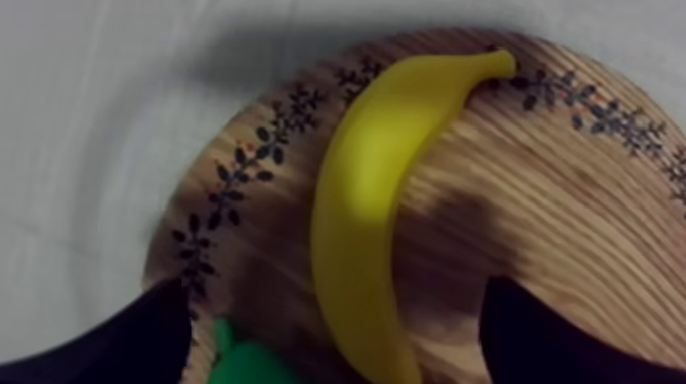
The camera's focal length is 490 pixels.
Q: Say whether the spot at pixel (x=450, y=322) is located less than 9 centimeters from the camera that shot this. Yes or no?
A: No
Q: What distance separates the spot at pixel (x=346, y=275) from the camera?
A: 17.5 centimeters
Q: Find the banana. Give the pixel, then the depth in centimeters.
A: (x=370, y=205), 17.2 centimeters
